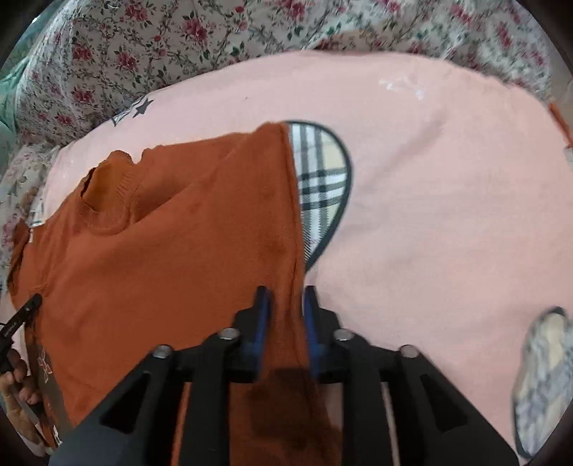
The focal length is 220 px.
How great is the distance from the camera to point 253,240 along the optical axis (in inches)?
5.32

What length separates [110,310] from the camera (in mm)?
136

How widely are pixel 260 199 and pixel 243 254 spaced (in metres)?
0.037

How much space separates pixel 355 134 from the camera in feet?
0.536

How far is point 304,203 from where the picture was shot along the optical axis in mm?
154

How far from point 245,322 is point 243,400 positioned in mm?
49

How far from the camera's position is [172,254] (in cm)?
14.5

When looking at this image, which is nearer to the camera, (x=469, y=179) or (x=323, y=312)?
(x=323, y=312)

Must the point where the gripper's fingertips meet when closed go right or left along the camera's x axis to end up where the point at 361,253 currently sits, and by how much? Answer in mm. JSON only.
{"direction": "right", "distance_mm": 45}

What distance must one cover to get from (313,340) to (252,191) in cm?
10.2

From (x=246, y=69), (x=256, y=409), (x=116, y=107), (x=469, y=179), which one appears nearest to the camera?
(x=256, y=409)

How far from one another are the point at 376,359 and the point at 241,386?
2.77 inches

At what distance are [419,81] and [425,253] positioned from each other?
21.8 centimetres

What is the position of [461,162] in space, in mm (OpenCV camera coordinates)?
(144, -59, 129)

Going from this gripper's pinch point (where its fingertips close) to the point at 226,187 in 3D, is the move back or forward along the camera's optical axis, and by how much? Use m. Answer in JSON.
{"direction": "forward", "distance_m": 0.023}

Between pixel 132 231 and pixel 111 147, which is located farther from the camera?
pixel 111 147

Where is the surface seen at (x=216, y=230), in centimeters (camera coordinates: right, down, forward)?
(-4.6, -0.3, 14.5)

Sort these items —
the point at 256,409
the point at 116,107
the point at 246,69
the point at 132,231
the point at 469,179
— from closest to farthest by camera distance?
the point at 256,409
the point at 469,179
the point at 132,231
the point at 246,69
the point at 116,107

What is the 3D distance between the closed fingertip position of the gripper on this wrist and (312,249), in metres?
0.033

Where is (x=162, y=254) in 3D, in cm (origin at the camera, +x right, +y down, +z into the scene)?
(-9.2, 1.4, 14.7)

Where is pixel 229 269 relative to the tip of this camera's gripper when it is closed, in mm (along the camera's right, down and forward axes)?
(-35, -16, 2)

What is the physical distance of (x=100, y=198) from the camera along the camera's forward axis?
19.4 centimetres

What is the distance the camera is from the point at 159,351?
65 millimetres

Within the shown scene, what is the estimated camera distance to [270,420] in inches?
3.20

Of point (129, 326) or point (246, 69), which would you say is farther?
point (246, 69)

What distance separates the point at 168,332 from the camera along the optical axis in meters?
0.123

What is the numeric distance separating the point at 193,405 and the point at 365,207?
0.139m
